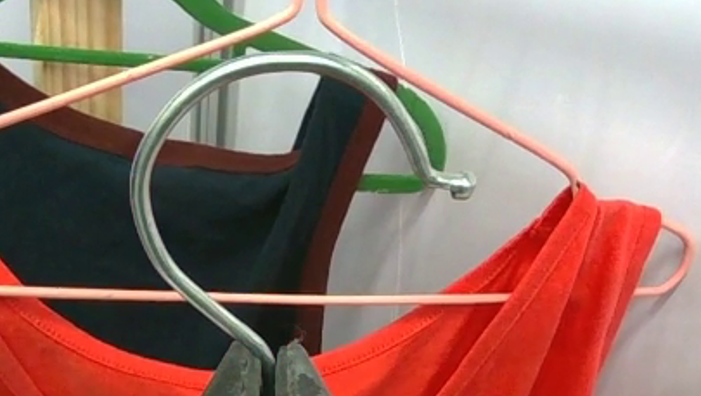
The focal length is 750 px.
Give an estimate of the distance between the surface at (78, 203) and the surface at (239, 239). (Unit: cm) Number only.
9.4
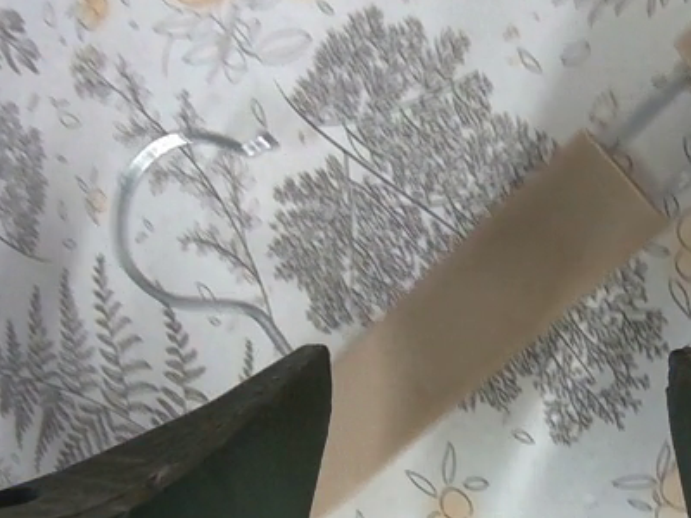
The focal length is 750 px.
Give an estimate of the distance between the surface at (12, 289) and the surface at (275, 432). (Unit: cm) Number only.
22.4
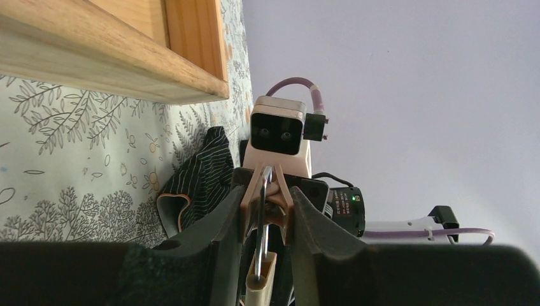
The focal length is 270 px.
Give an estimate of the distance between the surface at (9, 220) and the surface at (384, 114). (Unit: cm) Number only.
81.6
